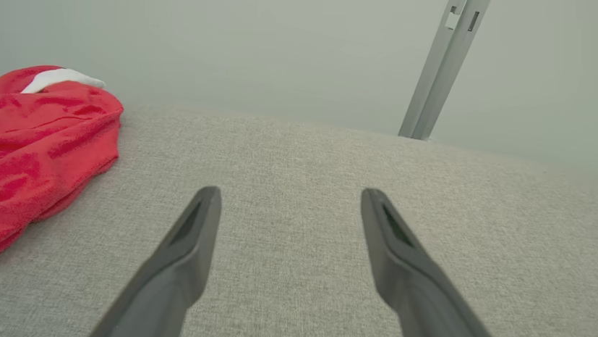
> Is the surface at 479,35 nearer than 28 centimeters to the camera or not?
No.
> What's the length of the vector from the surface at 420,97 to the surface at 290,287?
62.4 centimeters.
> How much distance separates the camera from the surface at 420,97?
74.3 centimeters.
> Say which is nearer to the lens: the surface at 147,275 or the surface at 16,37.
The surface at 147,275.
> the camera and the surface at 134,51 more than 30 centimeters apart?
Yes.
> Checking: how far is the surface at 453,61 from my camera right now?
70.9 centimeters.
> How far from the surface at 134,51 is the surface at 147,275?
71.9 centimeters.
